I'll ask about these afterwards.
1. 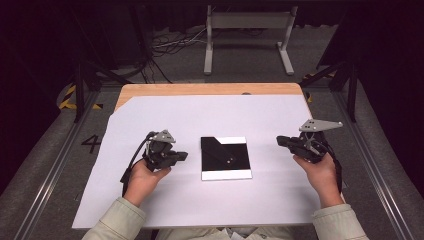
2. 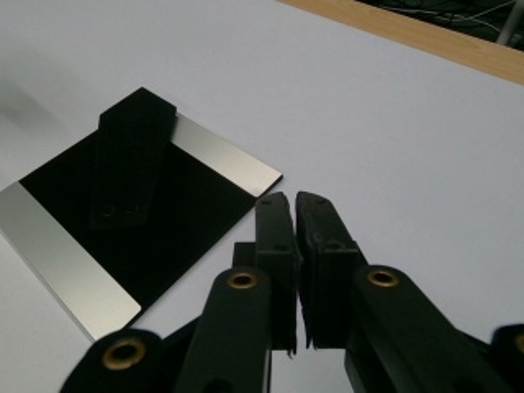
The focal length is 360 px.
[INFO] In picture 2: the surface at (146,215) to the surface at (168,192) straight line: 2 cm.
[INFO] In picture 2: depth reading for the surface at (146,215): 25 cm.
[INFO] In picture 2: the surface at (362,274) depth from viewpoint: 7 cm.
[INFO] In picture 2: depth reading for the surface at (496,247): 22 cm.
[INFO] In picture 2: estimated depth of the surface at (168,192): 26 cm.
